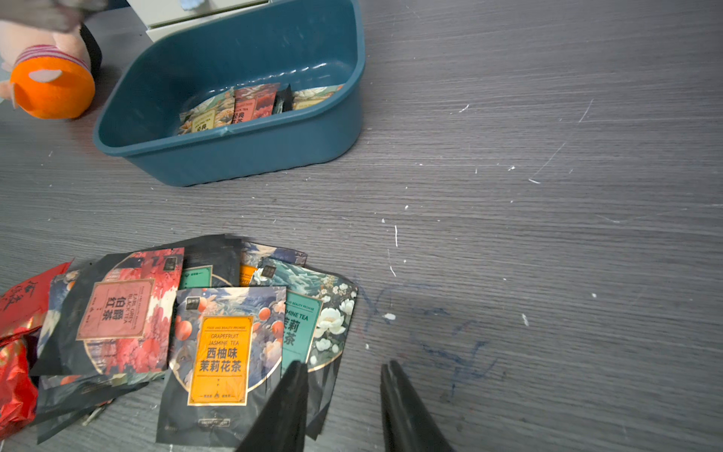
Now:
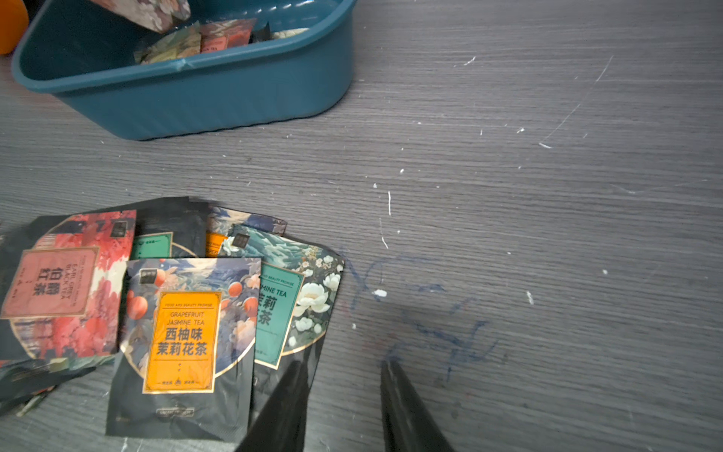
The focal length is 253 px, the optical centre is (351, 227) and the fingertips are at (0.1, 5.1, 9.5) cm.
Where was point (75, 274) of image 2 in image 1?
[135, 302]
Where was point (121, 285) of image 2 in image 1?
[171, 311]
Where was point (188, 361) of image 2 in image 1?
[226, 377]
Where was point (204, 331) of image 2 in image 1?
[239, 351]
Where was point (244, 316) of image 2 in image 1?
[272, 337]
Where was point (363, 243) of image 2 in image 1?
[374, 272]
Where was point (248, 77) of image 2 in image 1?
[276, 136]
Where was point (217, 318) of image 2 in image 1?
[250, 339]
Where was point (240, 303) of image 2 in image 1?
[268, 325]
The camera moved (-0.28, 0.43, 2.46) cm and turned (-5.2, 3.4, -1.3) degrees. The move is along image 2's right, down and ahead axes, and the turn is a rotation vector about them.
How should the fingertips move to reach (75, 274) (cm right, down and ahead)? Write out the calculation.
Match in image 1: (135, 302)
Lens distortion: small
Corrected for the turn = (135, 302) rotated by (5.2, -3.4, 1.3) degrees = (111, 276)
Parallax in x = 111 - 75 = 36 px
Pixels from centre = 111 - 351 = -240 px
Depth = (focal length * move right - pixels from centre * move ahead) / parallax = (253 * (-0.28) - (-240) * 2.46) / 36 = (-70.84 - (-590.4)) / 36 = 519.56 / 36 = 14.4 cm
Right of the camera: about -15.8 cm
Down from the camera: about 2.5 cm
From the fingertips = (right, down, depth) - fingertips = (-15.8, 2.5, 14.4) - (0.1, 5.1, 9.5) = (-15.9, -2.6, 4.9) cm
Would closing now pinch that exact spot? no
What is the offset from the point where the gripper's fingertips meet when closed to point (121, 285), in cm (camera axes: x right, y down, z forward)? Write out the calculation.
Match in image 1: (171, 311)
Lens distortion: small
Corrected for the turn = (171, 311) rotated by (5.2, -3.4, 1.3) degrees = (151, 285)
Parallax in x = 151 - 121 = 30 px
Pixels from centre = 151 - 351 = -200 px
Depth = (focal length * move right - pixels from centre * move ahead) / parallax = (253 * (-0.28) - (-200) * 2.46) / 30 = (-70.84 - (-492)) / 30 = 421.16 / 30 = 14.0 cm
Right of the camera: about -12.7 cm
Down from the camera: about 3.0 cm
From the fingertips = (right, down, depth) - fingertips = (-12.7, 3.0, 14.0) - (0.1, 5.1, 9.5) = (-12.8, -2.1, 4.5) cm
Would closing now pinch that exact spot? no
